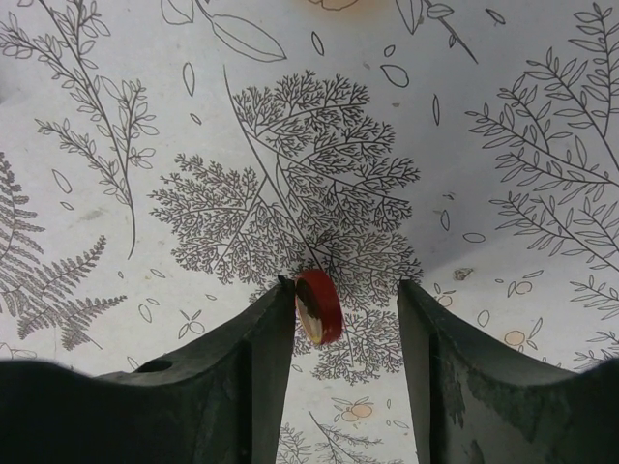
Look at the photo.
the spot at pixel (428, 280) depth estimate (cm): 14.9
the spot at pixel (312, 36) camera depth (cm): 10.9
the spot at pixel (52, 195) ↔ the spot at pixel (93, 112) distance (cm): 3.7
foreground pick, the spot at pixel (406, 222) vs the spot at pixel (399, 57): spot at pixel (399, 57)
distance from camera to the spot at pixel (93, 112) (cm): 12.9
